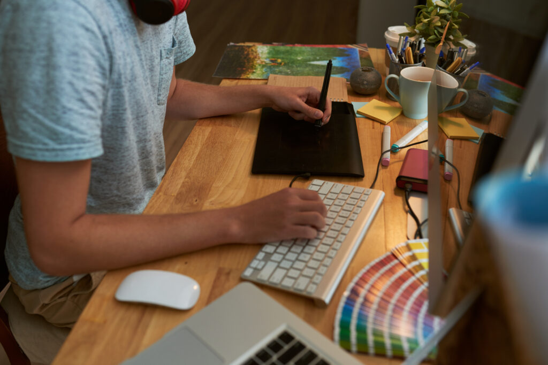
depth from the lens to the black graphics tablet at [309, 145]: 1201 millimeters
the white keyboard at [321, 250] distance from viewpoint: 948 millimeters
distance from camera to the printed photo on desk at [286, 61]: 1610 millimeters
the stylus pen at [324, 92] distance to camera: 1244 millimeters
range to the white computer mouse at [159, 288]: 887 millimeters
